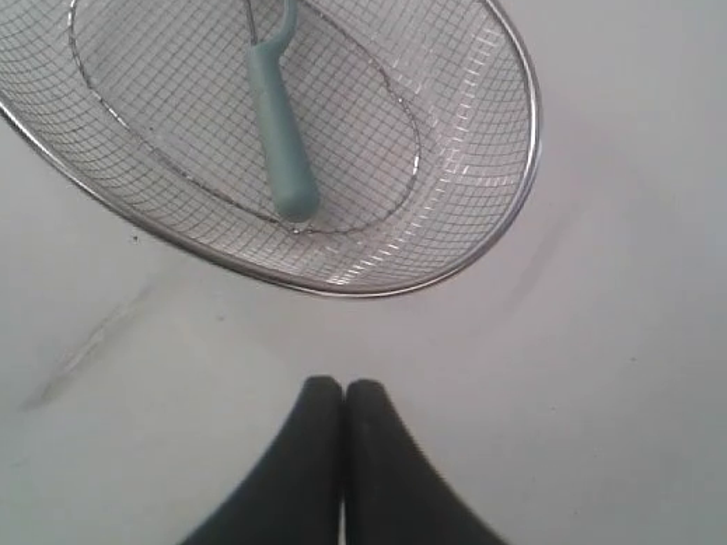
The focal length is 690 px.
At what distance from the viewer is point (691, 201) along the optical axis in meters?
0.415

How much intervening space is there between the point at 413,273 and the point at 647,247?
5.99 inches

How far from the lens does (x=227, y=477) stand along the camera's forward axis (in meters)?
0.339

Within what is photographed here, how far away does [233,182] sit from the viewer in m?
0.369

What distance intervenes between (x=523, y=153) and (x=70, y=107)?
0.238 meters

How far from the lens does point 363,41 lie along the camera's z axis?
39.9 cm

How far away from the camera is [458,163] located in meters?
0.387

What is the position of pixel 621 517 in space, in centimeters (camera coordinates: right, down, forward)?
(13.3, 12.6, 36.7)

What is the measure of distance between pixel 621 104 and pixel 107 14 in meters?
0.304

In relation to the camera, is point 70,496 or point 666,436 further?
point 666,436

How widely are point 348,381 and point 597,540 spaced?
0.491 ft

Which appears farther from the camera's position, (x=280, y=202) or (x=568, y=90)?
(x=568, y=90)

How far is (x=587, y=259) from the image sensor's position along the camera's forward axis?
15.59 inches

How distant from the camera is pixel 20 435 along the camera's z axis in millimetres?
329

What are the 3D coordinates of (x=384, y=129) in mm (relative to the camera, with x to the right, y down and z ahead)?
(12, -81, 390)

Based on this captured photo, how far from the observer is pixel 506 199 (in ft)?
1.100

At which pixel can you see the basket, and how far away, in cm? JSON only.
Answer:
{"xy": [514, 97], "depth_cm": 35.4}
